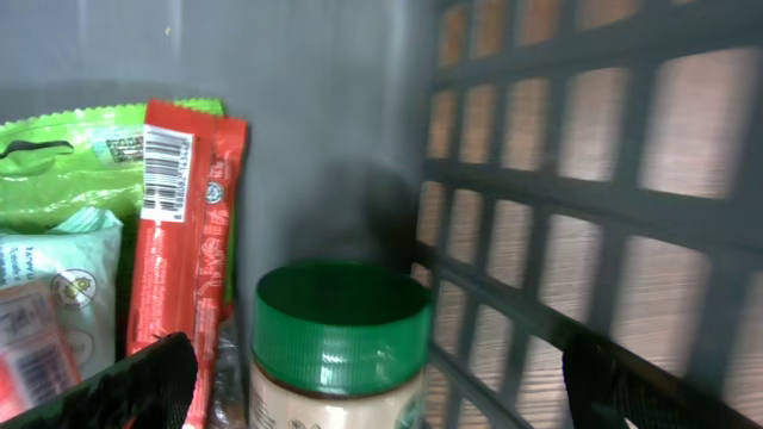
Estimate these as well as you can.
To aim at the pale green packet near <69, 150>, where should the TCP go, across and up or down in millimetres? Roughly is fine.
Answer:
That's 101 millimetres left and 36 millimetres up.
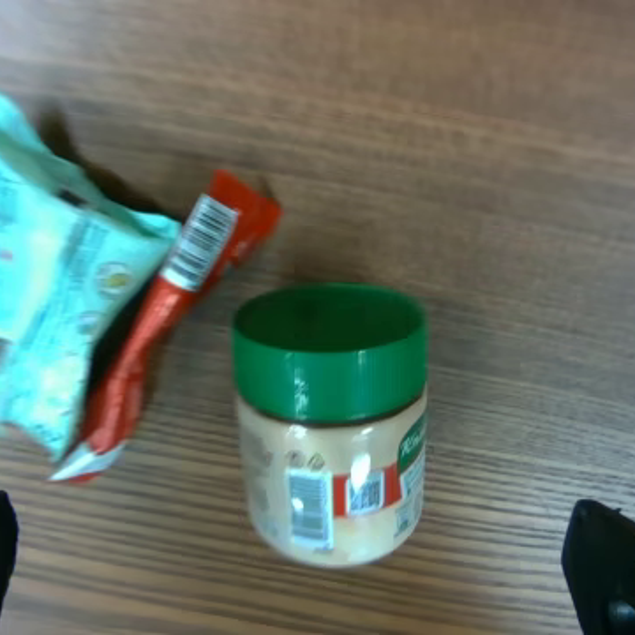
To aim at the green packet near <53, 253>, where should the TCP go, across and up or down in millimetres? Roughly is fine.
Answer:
That's 78 millimetres left and 12 millimetres up.
